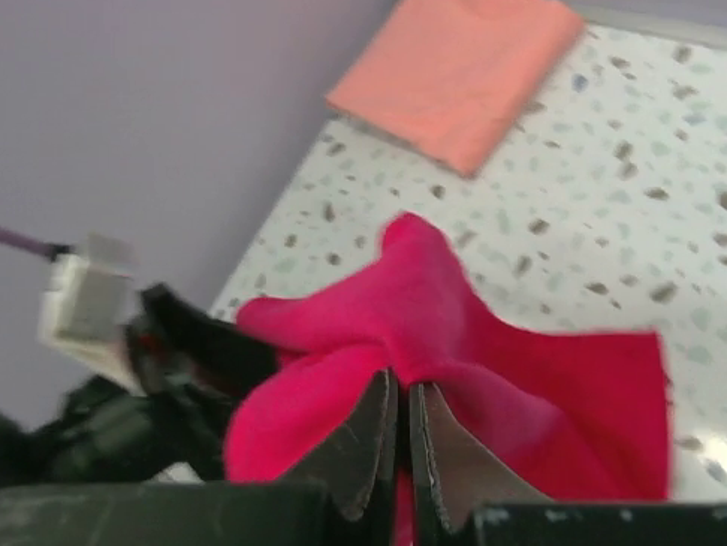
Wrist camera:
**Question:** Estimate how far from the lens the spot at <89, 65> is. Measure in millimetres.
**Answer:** 606 mm

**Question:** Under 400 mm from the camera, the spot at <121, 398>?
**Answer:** yes

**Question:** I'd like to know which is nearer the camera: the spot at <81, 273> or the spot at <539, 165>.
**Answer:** the spot at <81, 273>

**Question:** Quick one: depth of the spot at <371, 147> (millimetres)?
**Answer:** 746 mm

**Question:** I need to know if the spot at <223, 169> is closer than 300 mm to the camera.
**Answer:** no

